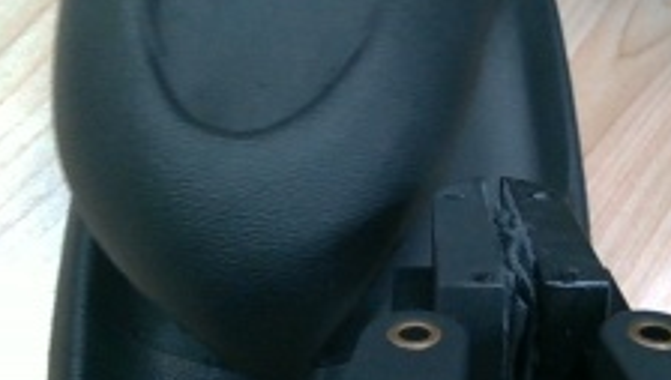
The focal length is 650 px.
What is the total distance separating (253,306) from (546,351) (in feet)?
0.131

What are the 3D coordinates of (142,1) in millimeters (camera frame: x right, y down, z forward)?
(-25, -25, 93)

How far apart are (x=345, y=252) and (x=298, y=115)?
20mm

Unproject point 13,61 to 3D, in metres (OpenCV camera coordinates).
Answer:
(-0.073, -0.029, 0.163)

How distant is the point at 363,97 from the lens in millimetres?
91

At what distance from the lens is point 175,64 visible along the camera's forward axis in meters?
0.091

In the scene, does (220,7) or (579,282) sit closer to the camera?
(579,282)

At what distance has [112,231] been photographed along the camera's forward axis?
9.2cm

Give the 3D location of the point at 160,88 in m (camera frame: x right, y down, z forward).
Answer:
(-0.022, -0.013, 0.089)

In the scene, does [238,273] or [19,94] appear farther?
[19,94]

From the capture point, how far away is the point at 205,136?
87 millimetres

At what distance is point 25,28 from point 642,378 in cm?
15.9

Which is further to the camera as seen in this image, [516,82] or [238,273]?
[516,82]

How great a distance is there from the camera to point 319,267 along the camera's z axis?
8.9cm

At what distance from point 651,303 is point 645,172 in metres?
0.040

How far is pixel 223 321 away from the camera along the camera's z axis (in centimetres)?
9.2

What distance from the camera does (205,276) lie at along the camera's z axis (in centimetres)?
8.8

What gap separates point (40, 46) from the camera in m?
0.166

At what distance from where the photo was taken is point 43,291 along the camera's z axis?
5.67 inches

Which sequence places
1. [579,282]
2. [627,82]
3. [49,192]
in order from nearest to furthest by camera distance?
[579,282] → [49,192] → [627,82]

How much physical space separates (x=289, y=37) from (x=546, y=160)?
0.306 feet

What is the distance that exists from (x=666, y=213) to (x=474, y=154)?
0.213ft

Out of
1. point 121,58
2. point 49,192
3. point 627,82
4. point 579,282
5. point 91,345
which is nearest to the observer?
point 579,282
